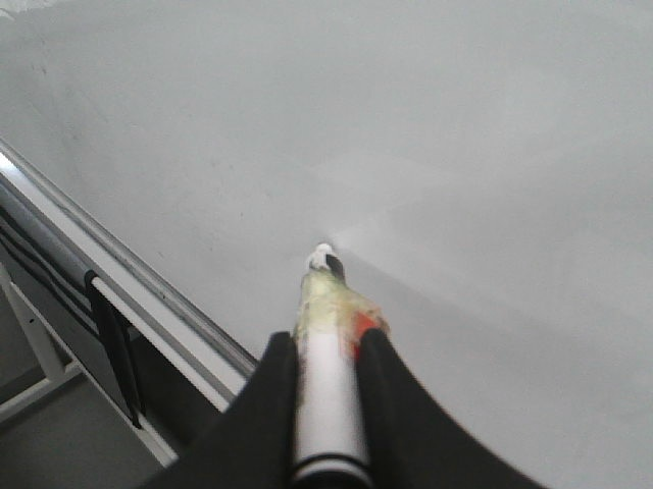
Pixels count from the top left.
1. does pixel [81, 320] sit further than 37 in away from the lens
No.
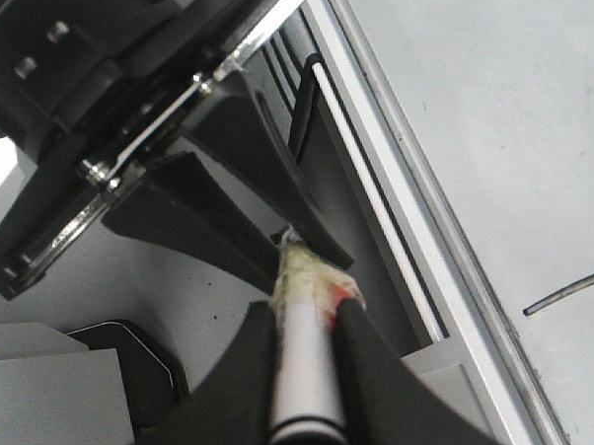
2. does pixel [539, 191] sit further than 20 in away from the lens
No.
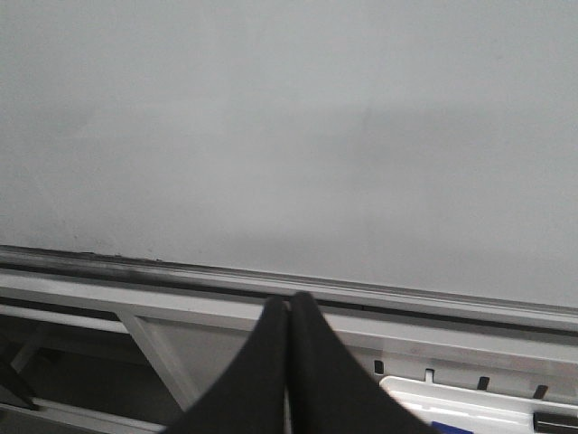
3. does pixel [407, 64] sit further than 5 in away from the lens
Yes.
